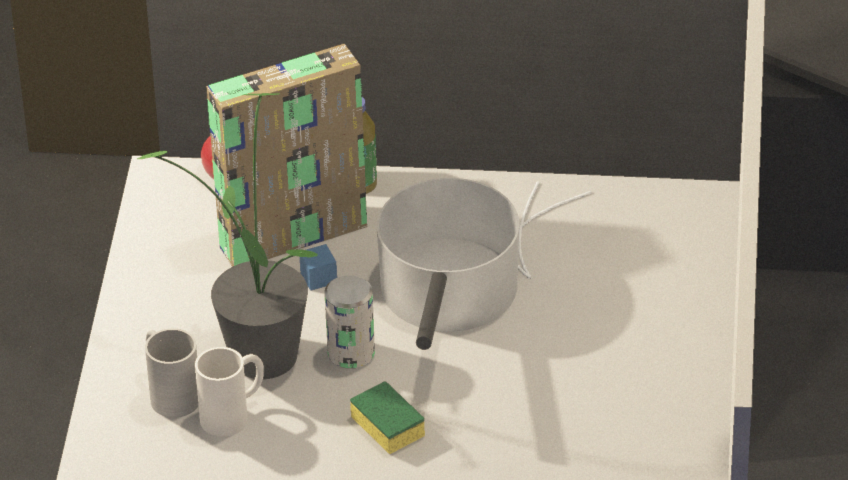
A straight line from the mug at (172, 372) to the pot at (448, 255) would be 0.50 m long.
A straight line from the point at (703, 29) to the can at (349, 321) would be 0.83 m long.
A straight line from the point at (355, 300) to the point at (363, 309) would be 0.02 m long.
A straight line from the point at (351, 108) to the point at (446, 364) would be 0.39 m long.
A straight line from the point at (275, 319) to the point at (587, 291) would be 0.48 m long.
